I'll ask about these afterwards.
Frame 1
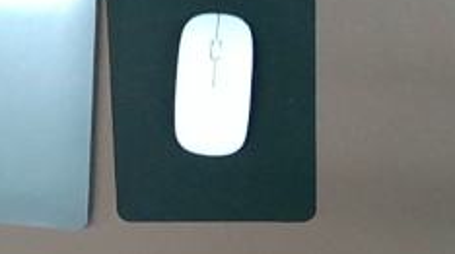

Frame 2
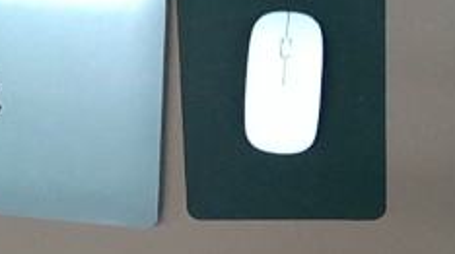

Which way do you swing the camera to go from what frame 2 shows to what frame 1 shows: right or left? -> Right.
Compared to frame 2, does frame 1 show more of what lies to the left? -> No.
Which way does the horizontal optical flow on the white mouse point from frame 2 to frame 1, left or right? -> Left.
